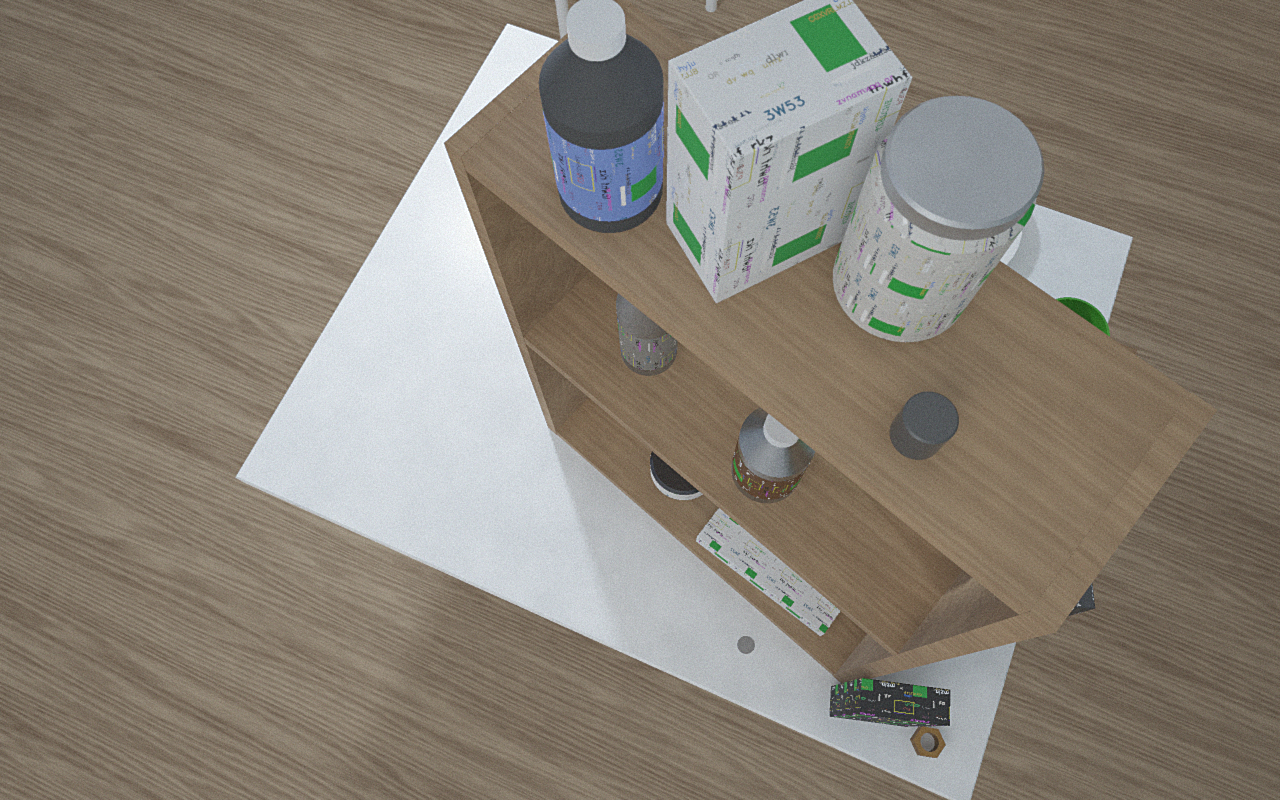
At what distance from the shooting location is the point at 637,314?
0.779m

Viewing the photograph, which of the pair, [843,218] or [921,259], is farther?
[843,218]

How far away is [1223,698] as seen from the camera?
1.726 metres

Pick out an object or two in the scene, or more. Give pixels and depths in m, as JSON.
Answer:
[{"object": "jar", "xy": [936, 216], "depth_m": 0.441}]

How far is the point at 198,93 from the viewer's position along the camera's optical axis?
2252 mm

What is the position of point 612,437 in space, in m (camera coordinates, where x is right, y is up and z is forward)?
(-0.036, -0.049, 1.182)

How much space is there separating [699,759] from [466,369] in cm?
92.3

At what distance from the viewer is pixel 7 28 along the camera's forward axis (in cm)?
233.3

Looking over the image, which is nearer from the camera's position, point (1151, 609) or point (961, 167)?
point (961, 167)

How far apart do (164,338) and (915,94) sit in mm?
1833

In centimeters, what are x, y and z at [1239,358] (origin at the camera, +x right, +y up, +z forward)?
(128.6, 8.9, 195.9)

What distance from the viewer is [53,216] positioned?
2140 millimetres

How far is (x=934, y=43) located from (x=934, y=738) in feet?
5.875

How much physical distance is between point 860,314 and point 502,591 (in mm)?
718

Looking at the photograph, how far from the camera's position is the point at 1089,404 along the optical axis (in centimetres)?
55.0

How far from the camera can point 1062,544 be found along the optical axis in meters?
0.522

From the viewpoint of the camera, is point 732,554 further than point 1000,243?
Yes

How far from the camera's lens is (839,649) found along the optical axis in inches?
42.77
